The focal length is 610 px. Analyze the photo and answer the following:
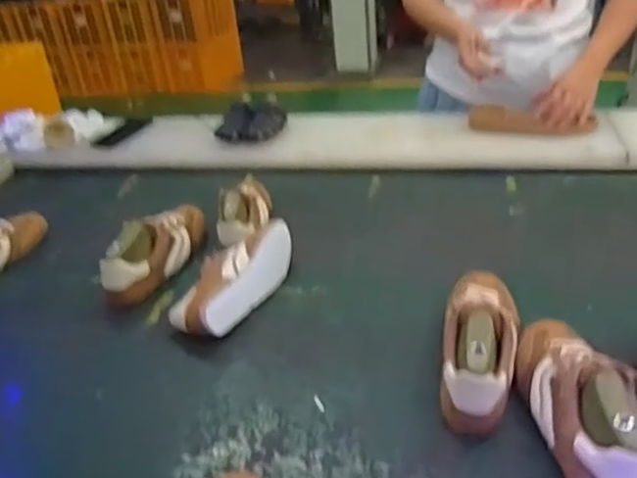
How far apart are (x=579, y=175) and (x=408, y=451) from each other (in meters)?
0.778

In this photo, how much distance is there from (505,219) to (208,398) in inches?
24.17

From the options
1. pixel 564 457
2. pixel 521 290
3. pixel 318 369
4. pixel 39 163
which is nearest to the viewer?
pixel 564 457

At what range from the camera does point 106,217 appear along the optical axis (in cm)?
117.7

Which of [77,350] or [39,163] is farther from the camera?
[39,163]

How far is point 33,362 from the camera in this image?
810mm

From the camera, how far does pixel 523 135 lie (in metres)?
1.264

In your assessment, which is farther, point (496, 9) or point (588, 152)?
point (496, 9)

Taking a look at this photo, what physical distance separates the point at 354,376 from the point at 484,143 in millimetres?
721

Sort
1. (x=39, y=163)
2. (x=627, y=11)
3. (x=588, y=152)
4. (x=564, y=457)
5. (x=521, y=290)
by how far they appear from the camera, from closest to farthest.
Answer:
(x=564, y=457) → (x=521, y=290) → (x=588, y=152) → (x=627, y=11) → (x=39, y=163)

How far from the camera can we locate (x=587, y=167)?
117.9cm

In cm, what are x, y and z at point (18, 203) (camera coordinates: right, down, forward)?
(-62.7, -7.5, 126.8)

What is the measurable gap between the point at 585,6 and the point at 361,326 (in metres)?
0.980

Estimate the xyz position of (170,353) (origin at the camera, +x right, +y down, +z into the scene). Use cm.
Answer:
(-20.3, 15.6, 83.1)

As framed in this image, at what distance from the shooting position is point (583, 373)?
613 millimetres

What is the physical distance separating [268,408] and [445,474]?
0.214 meters

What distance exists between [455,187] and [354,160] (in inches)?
10.41

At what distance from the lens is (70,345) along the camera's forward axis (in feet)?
2.767

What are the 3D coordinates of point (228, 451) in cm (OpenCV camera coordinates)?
(-9.9, 23.4, 67.0)

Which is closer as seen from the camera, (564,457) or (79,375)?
(564,457)

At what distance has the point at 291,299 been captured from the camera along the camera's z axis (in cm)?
91.0

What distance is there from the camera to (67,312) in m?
0.901

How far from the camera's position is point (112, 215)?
1.191 m
